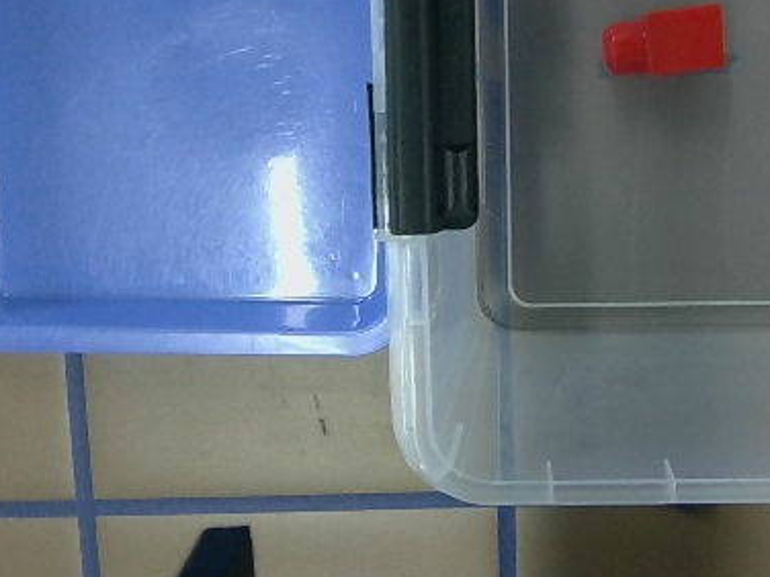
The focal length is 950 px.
by how far is the red block seen at [668, 41] above or below the gripper axis in the wrist cam image -> Up by 3.9 in.
Give me the range from the camera to the red block seen at [668, 41]. -> 18.3 in.
Quick one: lateral offset from the jaws to the red block seen at [668, 41]? -> Right by 3.2 in.
